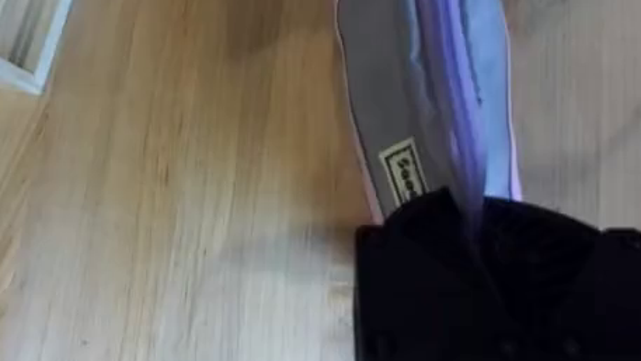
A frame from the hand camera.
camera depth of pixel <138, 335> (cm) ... 29
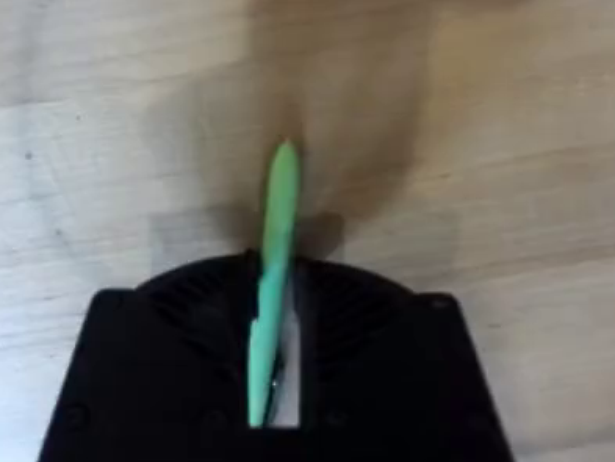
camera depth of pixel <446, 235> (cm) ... 21
